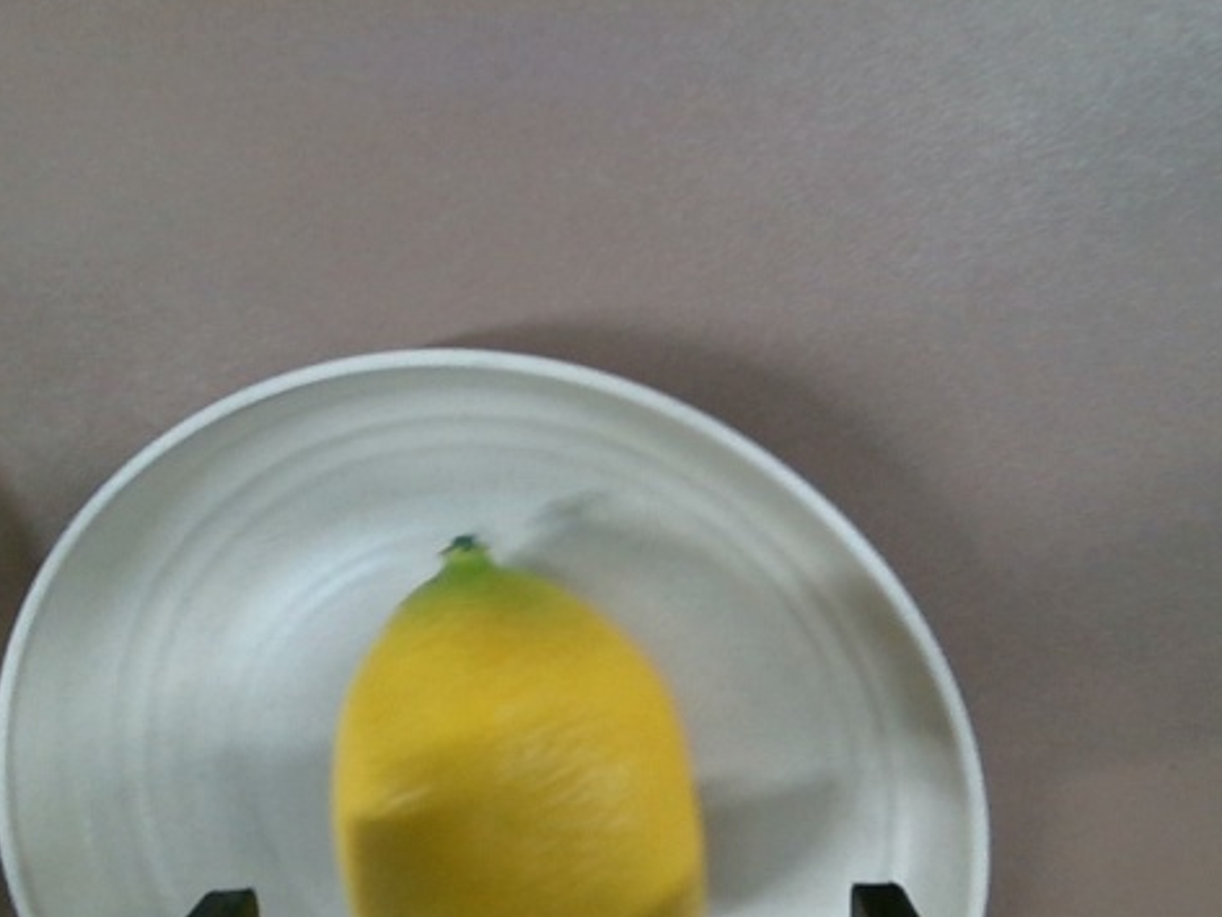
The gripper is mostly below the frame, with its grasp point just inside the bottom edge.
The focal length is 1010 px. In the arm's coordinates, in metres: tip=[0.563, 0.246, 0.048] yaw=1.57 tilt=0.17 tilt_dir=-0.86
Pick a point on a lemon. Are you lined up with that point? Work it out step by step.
Lemon: pixel (516, 801)
Going straight down, the gripper lands at: (558, 900)
Error right in the picture ≈ -0.005 m
Error up in the picture ≈ 0.020 m
Picture right, in the arm's axes = (cos(yaw), sin(yaw)) = (cos(1.57), sin(1.57)) = (0.001, 1.000)
Picture up, in the arm's axes = (-sin(yaw), cos(yaw)) = (-1.000, 0.001)
Move = error right × picture right + error up × picture up = -0.005 × (0.001, 1.000) + 0.020 × (-1.000, 0.001) = (-0.020, -0.005) m
Target = tip + move = (0.563, 0.246) + (-0.020, -0.005) = (0.543, 0.241) m
Length of the move = √((-0.020)² + (-0.005)²) = 0.021 m
Lined up (within 0.02 m)? 0.021 ≥ 0.02, so no
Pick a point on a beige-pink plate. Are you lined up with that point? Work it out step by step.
Beige-pink plate: pixel (827, 661)
Going straight down, the gripper lands at: (558, 900)
Error right in the picture ≈ 0.046 m
Error up in the picture ≈ 0.025 m
Picture right, in the arm's axes = (cos(yaw), sin(yaw)) = (cos(1.57), sin(1.57)) = (0.001, 1.000)
Picture up, in the arm's axes = (-sin(yaw), cos(yaw)) = (-1.000, 0.001)
Move = error right × picture right + error up × picture up = 0.046 × (0.001, 1.000) + 0.025 × (-1.000, 0.001) = (-0.025, 0.046) m
Target = tip + move = (0.563, 0.246) + (-0.025, 0.046) = (0.538, 0.292) m
Length of the move = √((-0.025)² + 0.046²) = 0.052 m
Lined up (within 0.02 m)? 0.052 ≥ 0.02, so no
